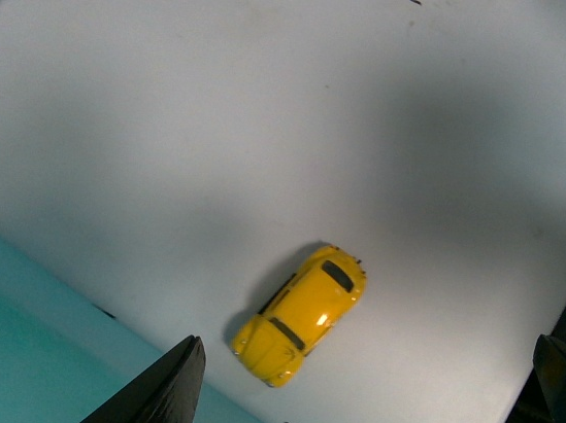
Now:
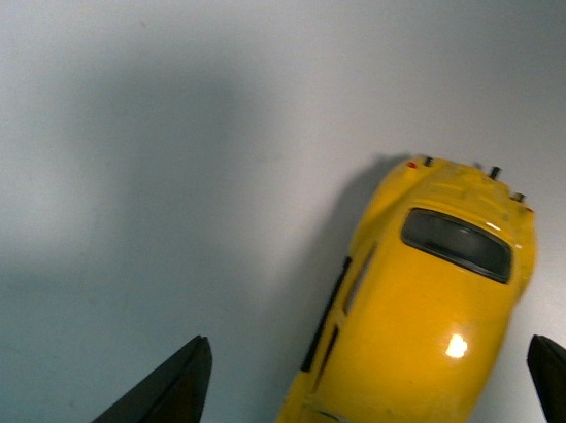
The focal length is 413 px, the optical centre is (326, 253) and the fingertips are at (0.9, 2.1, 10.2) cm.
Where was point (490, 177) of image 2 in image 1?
[357, 262]
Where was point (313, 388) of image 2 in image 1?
[271, 310]
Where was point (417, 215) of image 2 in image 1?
[328, 263]
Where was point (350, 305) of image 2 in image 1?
[295, 284]
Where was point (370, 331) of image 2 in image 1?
[302, 294]
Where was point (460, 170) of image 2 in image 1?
[347, 255]
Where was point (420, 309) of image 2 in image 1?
[320, 292]
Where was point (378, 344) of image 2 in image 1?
[302, 299]
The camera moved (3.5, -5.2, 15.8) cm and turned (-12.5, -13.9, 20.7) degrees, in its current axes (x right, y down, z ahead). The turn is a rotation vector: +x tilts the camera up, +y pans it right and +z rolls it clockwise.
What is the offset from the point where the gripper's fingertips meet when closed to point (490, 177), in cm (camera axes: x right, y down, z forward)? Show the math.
Same point in image 1: (357, 262)
Lens distortion: small
With the camera's turn undone = (357, 262) rotated by (12.5, 13.9, -20.7) degrees = (446, 139)
Disparity in x = 446 - 490 = -44 px
Pixels from centre = 446 - 326 = 120 px
Depth = (focal length * move right - pixels from centre * move ahead) / disparity = (413 * 3.5 - 120 * 15.8) / (-44) = (1445.5 - 1896) / (-44) = -450.5 / (-44) = 10.2 cm
Right of the camera = (x - centre x) * depth / focal length = (490 - 326) * 10.2 / 413 = 4.1 cm
Down from the camera = (y - centre y) * depth / focal length = (177 - 253) * 10.2 / 413 = -1.9 cm
From the fingertips = (right, down, depth) - fingertips = (4.1, -1.9, 10.2) - (0.9, 2.1, 10.2) = (3.2, -4.0, 0.0) cm
Is that point where the fingertips would close? no
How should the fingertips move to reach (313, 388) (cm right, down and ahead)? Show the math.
Same point in image 1: (271, 310)
Lens distortion: small
With the camera's turn undone = (271, 310) rotated by (12.5, 13.9, -20.7) degrees = (377, 219)
Disparity in y = 219 - 388 = -169 px
Pixels from centre = 219 - 253 = -34 px
Depth = (focal length * move down - pixels from centre * move ahead) / disparity = (413 * (-5.2) - (-34) * 15.8) / (-169) = (-2147.6 - (-537.2)) / (-169) = -1610.4 / (-169) = 9.5 cm
Right of the camera = (x - centre x) * depth / focal length = (313 - 326) * 9.5 / 413 = -0.3 cm
Down from the camera = (y - centre y) * depth / focal length = (388 - 253) * 9.5 / 413 = 3.1 cm
From the fingertips = (right, down, depth) - fingertips = (-0.3, 3.1, 9.5) - (0.9, 2.1, 10.2) = (-1.2, 1.0, -0.7) cm
Is that point where the fingertips would close? yes
